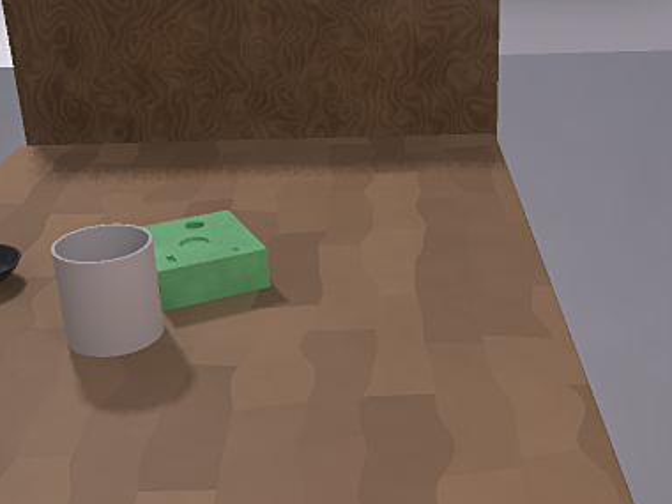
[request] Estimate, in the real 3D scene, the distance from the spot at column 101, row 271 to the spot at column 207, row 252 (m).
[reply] 0.146
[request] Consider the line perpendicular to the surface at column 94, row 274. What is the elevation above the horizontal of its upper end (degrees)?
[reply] 0
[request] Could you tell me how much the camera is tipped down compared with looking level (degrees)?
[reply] 24
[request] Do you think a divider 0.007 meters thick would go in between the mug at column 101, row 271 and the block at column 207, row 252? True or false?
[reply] true
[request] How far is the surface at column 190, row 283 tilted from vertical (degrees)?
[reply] 0
